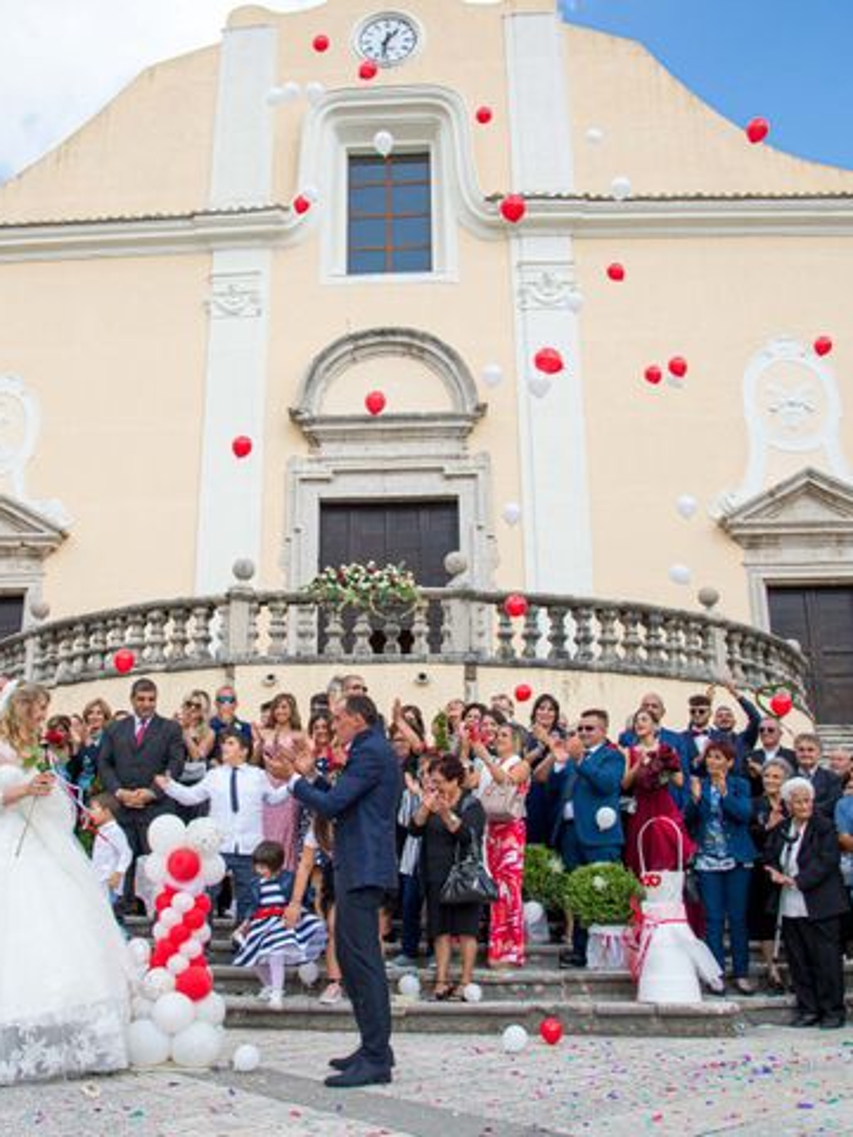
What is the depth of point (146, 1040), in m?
4.58
